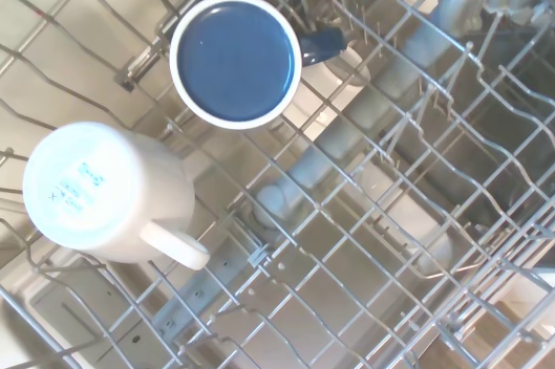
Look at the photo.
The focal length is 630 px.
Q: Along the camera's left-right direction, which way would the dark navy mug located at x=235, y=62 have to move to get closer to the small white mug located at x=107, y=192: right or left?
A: Left
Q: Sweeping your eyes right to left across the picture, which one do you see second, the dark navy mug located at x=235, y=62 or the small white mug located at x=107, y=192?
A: The small white mug
